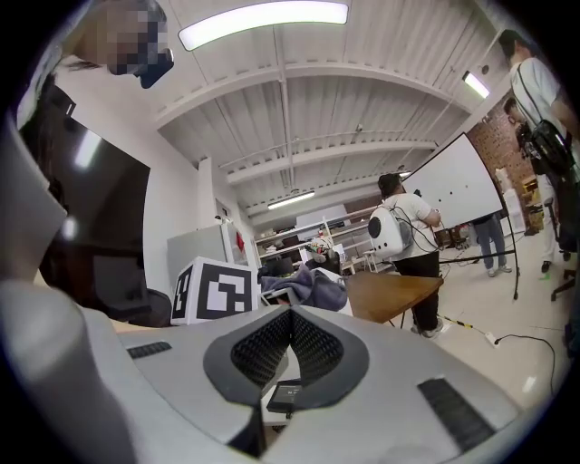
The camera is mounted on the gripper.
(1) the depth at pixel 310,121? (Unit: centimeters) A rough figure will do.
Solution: Approximately 173 cm.
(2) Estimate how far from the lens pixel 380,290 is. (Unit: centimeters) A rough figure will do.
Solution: Approximately 78 cm.
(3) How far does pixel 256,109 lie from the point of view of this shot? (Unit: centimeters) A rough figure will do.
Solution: Approximately 134 cm.
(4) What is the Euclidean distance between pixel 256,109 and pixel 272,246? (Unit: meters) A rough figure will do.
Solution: Approximately 3.14 m.
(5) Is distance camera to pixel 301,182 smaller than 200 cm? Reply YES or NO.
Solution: NO.
